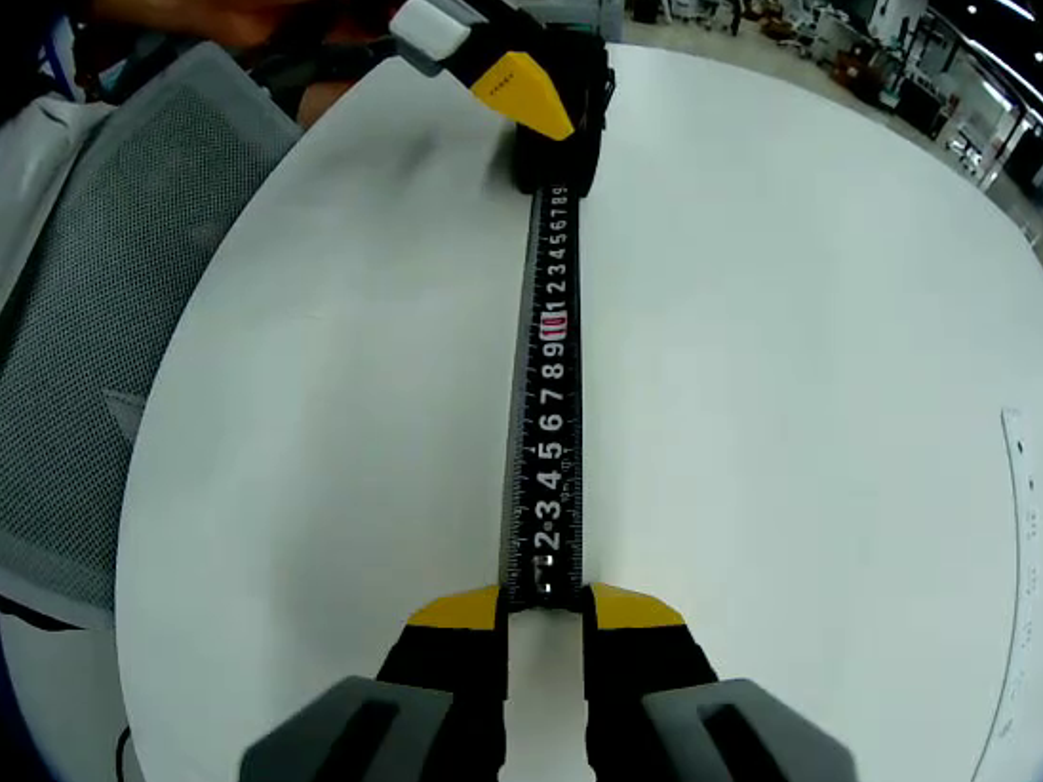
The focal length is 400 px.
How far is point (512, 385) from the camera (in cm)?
15.6
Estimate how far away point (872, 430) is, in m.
0.149
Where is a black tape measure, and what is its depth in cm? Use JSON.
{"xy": [541, 560], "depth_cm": 11.4}
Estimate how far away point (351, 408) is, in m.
0.152
